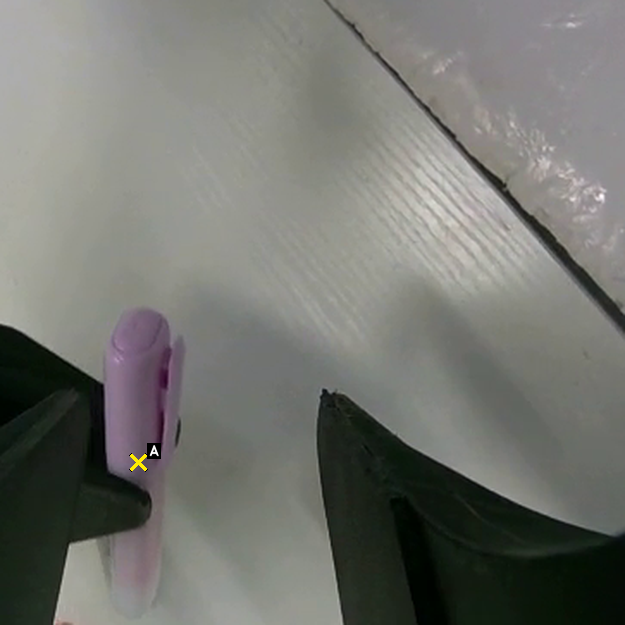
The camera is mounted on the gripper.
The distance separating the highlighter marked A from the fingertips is 4 cm.
